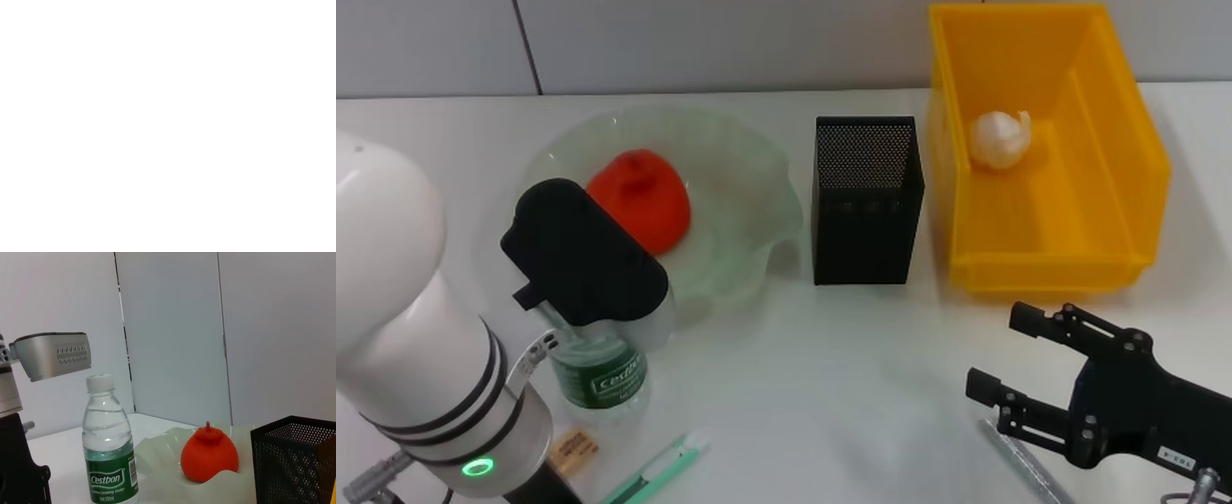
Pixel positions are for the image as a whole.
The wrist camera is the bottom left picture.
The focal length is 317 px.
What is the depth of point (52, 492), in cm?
49.1
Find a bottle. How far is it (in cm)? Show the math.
Location: (109, 446)
Endpoints: (82, 443), (132, 438)
Apparent size = sqrt((132 - 82)^2 + (443 - 438)^2) = 50 px
True size ≈ 5.9 cm
Distance from the camera = focal length * true size / apparent size = 317 * 5.9 / 50 = 37.4 cm
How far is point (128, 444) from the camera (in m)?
0.391
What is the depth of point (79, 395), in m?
0.892
